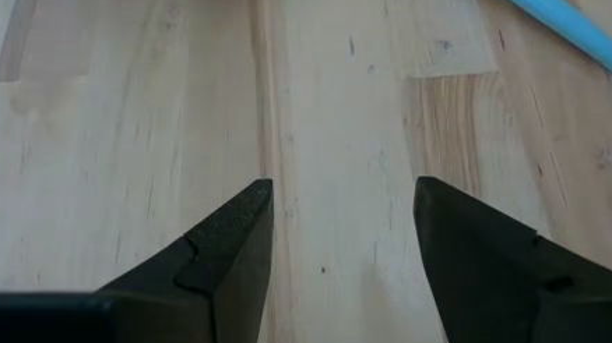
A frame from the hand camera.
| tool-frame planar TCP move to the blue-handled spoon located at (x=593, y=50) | Right by 0.107m, then up by 0.018m. |
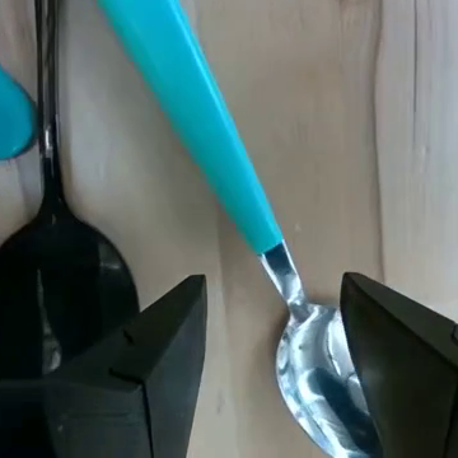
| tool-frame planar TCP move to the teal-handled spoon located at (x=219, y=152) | Left by 0.017m, then up by 0.035m. |
